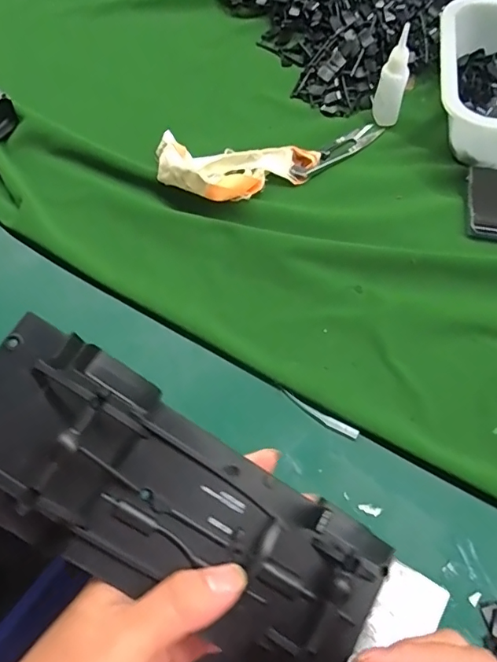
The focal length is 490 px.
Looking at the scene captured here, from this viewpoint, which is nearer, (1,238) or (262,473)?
(262,473)

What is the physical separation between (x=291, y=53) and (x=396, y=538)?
18.39 inches

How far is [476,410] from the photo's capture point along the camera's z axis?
1.052 ft

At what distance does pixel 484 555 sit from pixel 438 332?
14.4cm

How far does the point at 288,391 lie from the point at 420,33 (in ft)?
1.272

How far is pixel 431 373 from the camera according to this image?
335 millimetres

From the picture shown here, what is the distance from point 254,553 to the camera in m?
0.201

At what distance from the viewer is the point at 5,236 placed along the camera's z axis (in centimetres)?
40.9

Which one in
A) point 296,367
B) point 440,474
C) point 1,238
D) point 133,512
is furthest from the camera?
point 1,238

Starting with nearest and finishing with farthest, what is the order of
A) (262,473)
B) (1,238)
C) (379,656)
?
(379,656)
(262,473)
(1,238)

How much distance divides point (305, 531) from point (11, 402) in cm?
13.3

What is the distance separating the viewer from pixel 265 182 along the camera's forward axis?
1.365 ft

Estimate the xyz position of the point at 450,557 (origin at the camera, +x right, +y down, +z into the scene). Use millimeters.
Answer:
(117, 131, 283)

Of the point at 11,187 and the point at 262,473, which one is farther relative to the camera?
the point at 11,187

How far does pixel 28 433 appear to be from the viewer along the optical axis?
19.1cm

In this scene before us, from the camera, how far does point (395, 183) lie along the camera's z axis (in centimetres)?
41.9

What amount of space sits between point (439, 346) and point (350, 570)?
18.8cm

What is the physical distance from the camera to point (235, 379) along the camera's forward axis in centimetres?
34.0

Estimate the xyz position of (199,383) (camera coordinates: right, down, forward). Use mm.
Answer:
(-34, 36, 340)

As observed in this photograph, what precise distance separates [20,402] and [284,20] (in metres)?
0.497

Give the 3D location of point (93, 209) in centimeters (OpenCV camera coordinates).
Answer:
(-12.8, -10.0, 40.2)

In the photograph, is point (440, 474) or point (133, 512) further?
point (440, 474)

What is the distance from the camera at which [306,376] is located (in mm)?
339
